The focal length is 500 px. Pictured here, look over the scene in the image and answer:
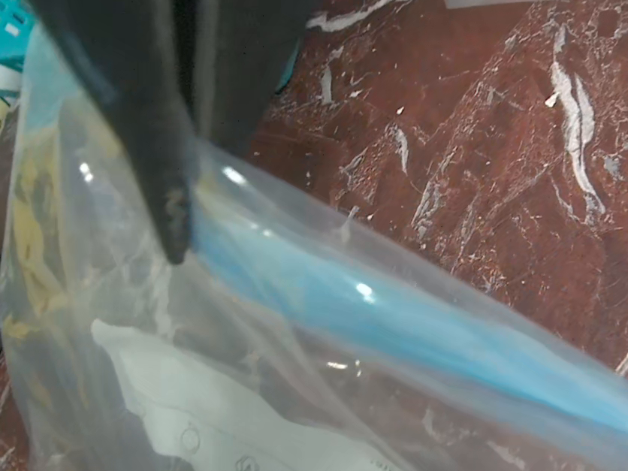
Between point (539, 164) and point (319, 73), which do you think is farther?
point (319, 73)

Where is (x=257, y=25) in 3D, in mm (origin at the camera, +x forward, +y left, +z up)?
(80, 8, 30)

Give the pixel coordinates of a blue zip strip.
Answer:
(406, 320)

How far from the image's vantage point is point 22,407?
1.295 ft

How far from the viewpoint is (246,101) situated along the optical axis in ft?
0.301

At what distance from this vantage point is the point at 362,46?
378 millimetres

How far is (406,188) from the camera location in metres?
0.315

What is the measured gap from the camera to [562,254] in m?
0.252

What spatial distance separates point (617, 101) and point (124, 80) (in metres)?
0.282

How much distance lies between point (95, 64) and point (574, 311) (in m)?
0.238

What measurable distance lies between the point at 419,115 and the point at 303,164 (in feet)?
0.286

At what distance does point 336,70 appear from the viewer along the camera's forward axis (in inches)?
14.97

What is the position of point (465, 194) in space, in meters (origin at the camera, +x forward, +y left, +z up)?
(0.293, -0.092, 0.023)

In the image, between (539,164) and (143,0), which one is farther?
(539,164)

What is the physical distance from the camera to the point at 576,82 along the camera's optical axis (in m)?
0.283

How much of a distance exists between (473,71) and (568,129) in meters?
0.078

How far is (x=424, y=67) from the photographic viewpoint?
0.343 metres

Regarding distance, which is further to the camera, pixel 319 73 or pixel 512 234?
pixel 319 73
